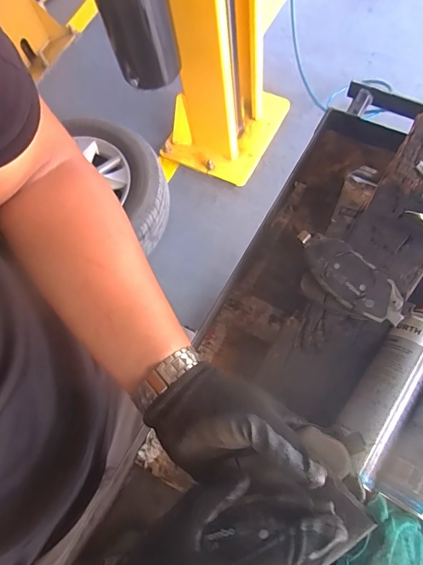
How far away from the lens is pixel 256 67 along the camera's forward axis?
4.783 ft

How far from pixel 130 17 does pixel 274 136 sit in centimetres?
80.3

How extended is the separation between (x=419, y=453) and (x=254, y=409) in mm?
211

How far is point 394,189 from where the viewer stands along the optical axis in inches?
17.81

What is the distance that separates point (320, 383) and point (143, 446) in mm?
226

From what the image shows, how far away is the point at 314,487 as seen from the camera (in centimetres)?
24.9

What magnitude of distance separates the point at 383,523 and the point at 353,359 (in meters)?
0.170

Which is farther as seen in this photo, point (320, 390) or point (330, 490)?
point (320, 390)

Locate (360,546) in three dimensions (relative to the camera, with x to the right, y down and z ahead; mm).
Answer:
(150, 266, 349)

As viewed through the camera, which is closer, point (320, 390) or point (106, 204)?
point (106, 204)

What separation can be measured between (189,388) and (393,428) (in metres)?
0.233

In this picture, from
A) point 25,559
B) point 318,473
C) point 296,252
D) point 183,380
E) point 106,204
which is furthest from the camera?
point 296,252

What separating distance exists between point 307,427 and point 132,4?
1.034 meters

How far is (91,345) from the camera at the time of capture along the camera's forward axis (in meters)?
0.306

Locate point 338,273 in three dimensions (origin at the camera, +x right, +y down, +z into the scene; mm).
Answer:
(142, -9, 408)

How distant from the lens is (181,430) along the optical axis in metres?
0.277

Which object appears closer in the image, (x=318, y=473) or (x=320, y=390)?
(x=318, y=473)

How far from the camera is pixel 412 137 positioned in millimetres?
474

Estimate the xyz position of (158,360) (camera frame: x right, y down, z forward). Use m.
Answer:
(-0.042, 0.062, 0.292)

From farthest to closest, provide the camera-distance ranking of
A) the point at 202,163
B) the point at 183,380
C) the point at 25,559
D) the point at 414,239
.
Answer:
the point at 202,163 → the point at 414,239 → the point at 25,559 → the point at 183,380

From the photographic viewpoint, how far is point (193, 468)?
27.9cm

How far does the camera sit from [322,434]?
0.278 metres

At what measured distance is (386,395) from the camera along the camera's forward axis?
0.375m
